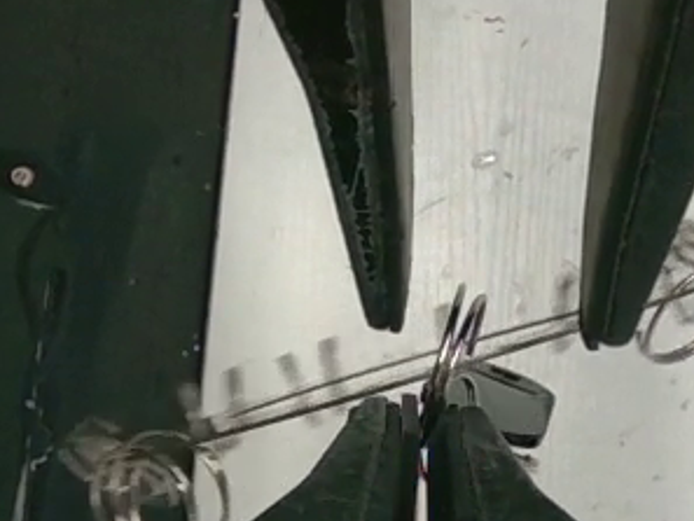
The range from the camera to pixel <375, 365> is 414mm.
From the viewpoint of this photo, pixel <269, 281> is 417mm away.
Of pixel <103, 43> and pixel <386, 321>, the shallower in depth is pixel <386, 321>.
